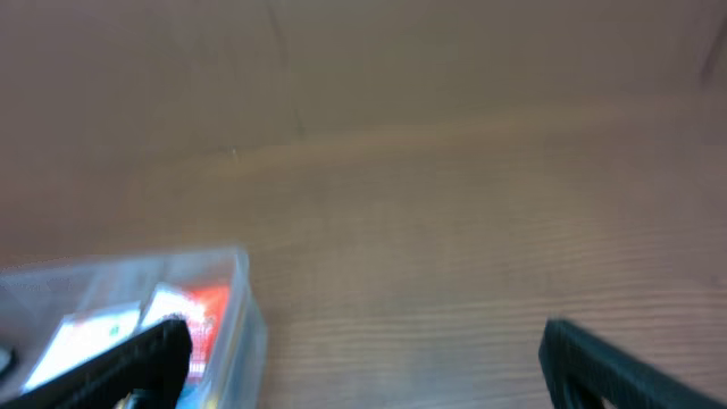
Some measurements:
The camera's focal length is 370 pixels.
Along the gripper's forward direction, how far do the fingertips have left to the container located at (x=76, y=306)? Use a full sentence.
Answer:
The remaining forward travel before the fingers are even with the container located at (x=76, y=306) is 213 mm.
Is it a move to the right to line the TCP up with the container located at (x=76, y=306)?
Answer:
no
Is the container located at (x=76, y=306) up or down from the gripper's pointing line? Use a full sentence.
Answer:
To aim directly at the container located at (x=76, y=306), the end effector must shift, in its own frame, down.
